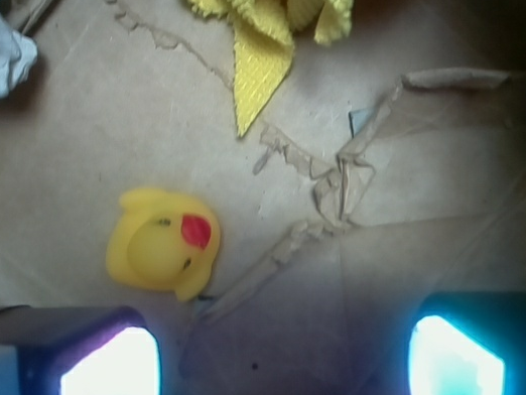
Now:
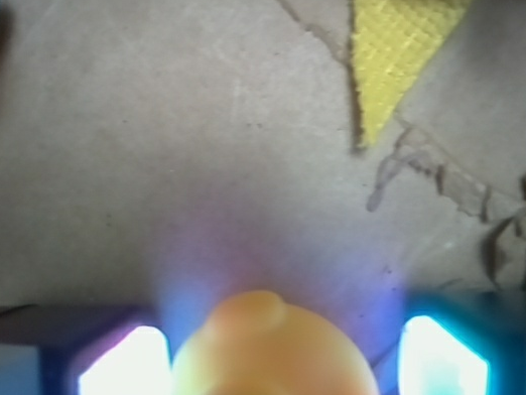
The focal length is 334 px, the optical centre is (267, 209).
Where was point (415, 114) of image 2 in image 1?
[271, 118]
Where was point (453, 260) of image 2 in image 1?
[296, 200]
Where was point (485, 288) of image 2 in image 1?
[315, 217]
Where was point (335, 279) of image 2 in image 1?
[228, 210]
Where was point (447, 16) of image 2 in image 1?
[283, 64]
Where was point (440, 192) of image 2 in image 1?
[287, 162]
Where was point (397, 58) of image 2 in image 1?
[258, 87]
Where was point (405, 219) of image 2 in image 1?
[267, 176]
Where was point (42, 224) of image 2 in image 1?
[61, 178]
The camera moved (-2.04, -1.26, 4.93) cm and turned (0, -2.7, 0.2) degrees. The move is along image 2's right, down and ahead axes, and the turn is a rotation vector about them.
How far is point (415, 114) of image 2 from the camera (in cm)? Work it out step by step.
Same point in image 1: (271, 118)
Lens distortion: small
Without the rotation = (271, 118) rotated by (0, 2.7, -0.2) degrees = (286, 118)
Parallax in x = 286 - 415 = -129 px
Pixels from centre = 286 - 267 = 19 px
Depth = (focal length · move right - pixels from centre · move ahead) / parallax = (334 · (-2.04) - 19 · 4.93) / (-129) = (-681.36 - 93.67) / (-129) = -775.03 / (-129) = 6.0 cm
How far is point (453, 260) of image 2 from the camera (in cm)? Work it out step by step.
Same point in image 1: (296, 200)
Lens distortion: too large to triangulate
Estimated depth ≈ 6.1 cm
